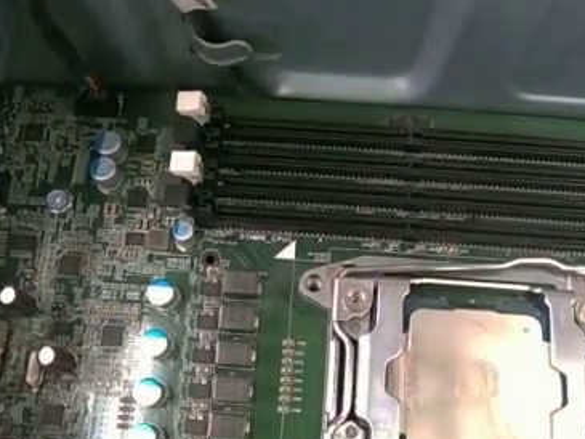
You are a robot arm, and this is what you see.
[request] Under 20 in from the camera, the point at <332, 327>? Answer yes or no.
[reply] Yes.
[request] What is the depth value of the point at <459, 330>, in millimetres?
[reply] 179
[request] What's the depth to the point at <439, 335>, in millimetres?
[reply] 179
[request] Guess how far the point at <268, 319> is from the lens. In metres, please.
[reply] 0.187
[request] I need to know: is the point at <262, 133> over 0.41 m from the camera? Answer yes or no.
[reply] No.
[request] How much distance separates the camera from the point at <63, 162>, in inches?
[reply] 8.1
